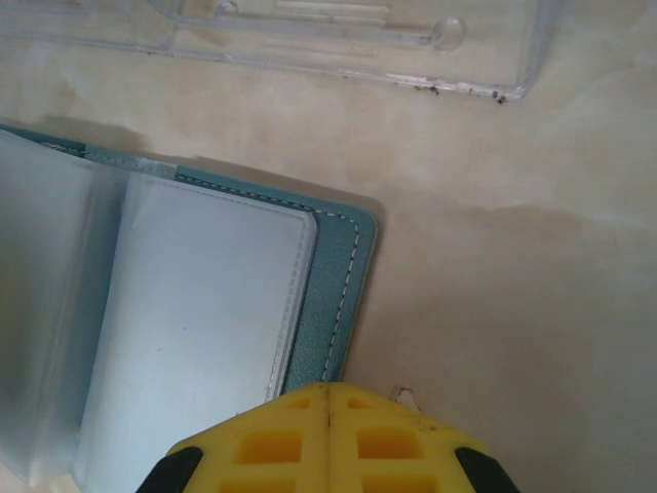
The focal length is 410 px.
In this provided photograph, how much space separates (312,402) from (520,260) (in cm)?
5.0

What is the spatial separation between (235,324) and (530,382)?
0.214 ft

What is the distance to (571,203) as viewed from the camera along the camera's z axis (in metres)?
0.077

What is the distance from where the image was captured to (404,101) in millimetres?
90

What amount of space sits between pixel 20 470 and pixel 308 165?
0.123 meters

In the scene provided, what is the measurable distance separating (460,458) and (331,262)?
0.153 feet

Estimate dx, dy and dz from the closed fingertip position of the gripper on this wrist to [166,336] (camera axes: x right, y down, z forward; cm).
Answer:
(-4.3, -1.3, 1.2)

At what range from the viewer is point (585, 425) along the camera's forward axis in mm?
75

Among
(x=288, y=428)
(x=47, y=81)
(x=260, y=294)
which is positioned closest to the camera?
(x=288, y=428)

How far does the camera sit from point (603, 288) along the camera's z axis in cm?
7.5

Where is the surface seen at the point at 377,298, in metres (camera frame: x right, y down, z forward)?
(0.011, 0.011, 0.092)

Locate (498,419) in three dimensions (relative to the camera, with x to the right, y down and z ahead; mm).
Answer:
(34, 34, 81)

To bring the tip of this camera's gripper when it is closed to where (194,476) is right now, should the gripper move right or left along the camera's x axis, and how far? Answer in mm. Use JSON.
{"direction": "left", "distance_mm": 20}

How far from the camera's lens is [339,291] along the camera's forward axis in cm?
9.1

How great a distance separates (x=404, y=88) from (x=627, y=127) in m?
0.044

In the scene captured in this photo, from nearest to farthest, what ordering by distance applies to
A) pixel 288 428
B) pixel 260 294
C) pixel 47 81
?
pixel 288 428 → pixel 260 294 → pixel 47 81

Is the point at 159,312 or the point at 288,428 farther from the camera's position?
the point at 159,312

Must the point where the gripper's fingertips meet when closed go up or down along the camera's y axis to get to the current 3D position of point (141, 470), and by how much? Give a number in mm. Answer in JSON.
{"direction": "down", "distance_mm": 25}

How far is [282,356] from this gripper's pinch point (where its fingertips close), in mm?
16

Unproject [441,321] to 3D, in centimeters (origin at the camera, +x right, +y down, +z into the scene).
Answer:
(2.4, 1.5, 8.6)

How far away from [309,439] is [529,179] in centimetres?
6.4

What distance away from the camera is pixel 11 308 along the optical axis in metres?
0.123

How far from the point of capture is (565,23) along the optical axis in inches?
3.07

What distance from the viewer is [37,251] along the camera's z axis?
0.118 m

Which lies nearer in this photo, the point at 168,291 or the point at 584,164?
the point at 584,164

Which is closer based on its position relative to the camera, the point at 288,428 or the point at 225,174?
the point at 288,428

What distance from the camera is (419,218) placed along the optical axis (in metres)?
0.089
